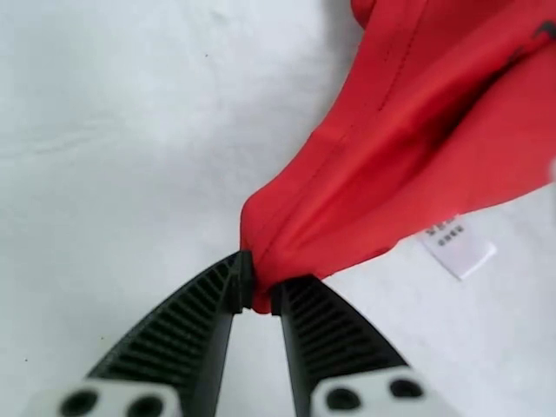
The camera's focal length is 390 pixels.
[request] From where this photo was taken, how far away is point (532, 196) (mm)?
[reply] 171
[request] I'd like the distance from the camera to point (188, 375). Measure in mm.
[reply] 82
[request] Depth estimate for point (115, 75), please. Measure in mm.
[reply] 193
[request] Estimate how far point (33, 181) lies from point (81, 296) in the physical scene. Measure in mm.
[reply] 68
[request] If I'm looking through this camera, how far away is point (33, 181) (mm)?
[reply] 212
[request] Can you estimate how far point (486, 367) is from point (532, 196) (mm)?
[reply] 83
